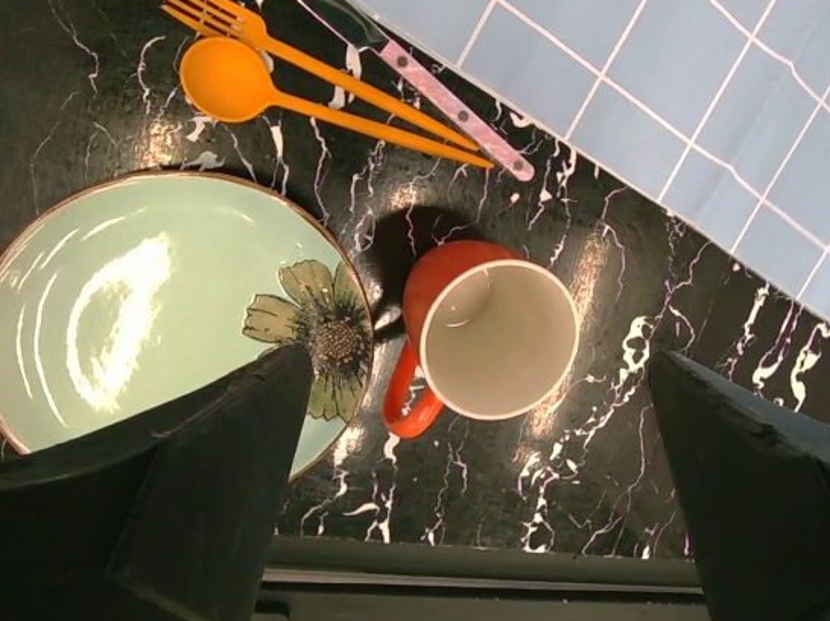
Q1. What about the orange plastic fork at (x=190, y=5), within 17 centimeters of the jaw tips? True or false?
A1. False.

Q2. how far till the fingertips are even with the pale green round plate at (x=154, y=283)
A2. About 5.0 inches.

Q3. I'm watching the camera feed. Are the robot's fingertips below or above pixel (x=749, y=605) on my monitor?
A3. Above.

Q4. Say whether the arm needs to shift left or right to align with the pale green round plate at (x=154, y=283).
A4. Left.

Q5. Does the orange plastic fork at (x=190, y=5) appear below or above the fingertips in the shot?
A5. Above.

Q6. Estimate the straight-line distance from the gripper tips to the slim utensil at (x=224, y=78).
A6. About 9.4 inches.

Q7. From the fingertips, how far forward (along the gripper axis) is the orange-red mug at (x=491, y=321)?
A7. About 5.6 inches.

